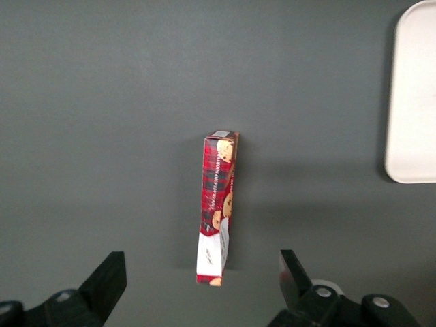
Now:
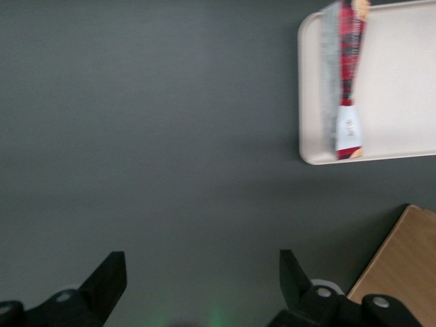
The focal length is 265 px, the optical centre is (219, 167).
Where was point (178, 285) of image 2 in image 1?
[222, 317]
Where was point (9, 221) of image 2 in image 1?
[39, 230]
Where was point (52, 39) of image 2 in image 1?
[112, 27]
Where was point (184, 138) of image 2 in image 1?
[249, 145]
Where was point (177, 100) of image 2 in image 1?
[245, 100]
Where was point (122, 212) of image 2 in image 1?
[167, 227]
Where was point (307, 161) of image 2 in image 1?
[392, 177]
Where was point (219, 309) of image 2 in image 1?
out of view
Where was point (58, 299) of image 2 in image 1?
on the gripper
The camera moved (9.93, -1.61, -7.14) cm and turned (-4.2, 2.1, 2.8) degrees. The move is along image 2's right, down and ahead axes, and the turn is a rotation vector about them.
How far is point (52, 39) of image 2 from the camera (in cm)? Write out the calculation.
In image 1: (112, 27)
Lens distortion: small
Without the rotation = (112, 27) rotated by (4.2, -2.1, -2.8) degrees = (88, 5)
Shift in x = 88 − 52 = 36 px
Pixels from centre = 88 − 219 = -131 px
Depth = (focal length × move right − pixels from centre × move ahead) / shift = (265 × 9.93 − (-131) × (-7.14)) / 36 = (2631.45 − 935.34) / 36 = 1696.11 / 36 = 47.1 cm
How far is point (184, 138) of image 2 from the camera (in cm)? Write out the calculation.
In image 1: (249, 145)
Lens distortion: small
Without the rotation = (249, 145) rotated by (4.2, -2.1, -2.8) degrees = (238, 124)
Shift in x = 238 − 184 = 54 px
Pixels from centre = 238 − 219 = 19 px
Depth = (focal length × move right − pixels from centre × move ahead) / shift = (265 × 9.93 − 19 × (-7.14)) / 54 = (2631.45 − (-135.66)) / 54 = 2767.11 / 54 = 51.2 cm
